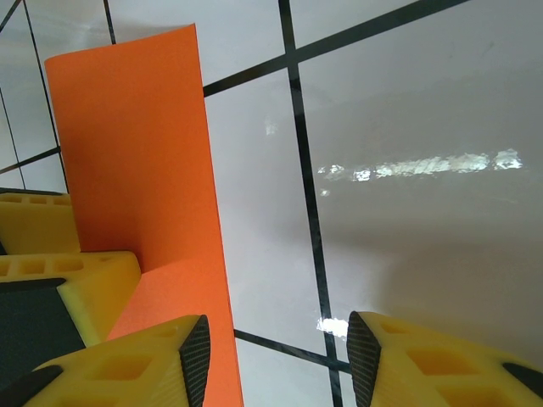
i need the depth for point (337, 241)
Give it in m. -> about 0.103 metres
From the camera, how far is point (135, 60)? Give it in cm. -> about 14.3 centimetres
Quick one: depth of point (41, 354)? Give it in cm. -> about 12.0 centimetres
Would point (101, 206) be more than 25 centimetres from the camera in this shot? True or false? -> false
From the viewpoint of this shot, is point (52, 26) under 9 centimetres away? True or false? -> false
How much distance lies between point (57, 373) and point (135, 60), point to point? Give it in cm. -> about 12.6 centimetres
